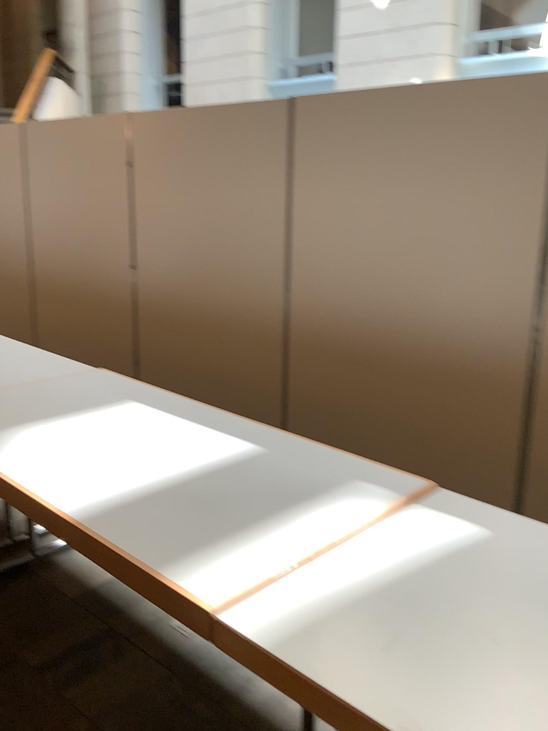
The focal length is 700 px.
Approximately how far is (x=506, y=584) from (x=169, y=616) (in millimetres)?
723

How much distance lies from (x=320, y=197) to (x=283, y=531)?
6.23ft

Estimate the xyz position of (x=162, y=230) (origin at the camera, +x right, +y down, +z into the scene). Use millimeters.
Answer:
(-636, -772, 3947)

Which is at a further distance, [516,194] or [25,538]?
[25,538]

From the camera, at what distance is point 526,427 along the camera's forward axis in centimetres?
271

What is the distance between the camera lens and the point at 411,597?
1.44 m

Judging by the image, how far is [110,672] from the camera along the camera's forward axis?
227 cm

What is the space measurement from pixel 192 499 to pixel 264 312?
5.92 feet

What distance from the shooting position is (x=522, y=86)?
8.08 ft

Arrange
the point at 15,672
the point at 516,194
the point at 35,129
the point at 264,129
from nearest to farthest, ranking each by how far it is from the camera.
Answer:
1. the point at 15,672
2. the point at 516,194
3. the point at 264,129
4. the point at 35,129

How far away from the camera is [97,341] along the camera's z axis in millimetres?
4595

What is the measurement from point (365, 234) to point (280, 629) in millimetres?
2054

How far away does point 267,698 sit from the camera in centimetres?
215

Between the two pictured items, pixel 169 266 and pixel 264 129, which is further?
pixel 169 266

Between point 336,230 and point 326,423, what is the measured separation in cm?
92

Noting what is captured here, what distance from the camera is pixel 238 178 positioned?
3.50 metres

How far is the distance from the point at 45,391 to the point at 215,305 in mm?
1259

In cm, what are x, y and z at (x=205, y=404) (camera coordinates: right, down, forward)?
(-38, 21, 386)

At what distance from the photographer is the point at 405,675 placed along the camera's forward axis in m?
1.22

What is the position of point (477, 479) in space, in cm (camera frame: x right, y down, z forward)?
(83, 47, 289)

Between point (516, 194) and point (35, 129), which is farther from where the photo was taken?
point (35, 129)

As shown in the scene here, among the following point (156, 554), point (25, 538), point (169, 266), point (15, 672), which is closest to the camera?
point (156, 554)

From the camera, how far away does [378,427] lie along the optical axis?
3.18 metres
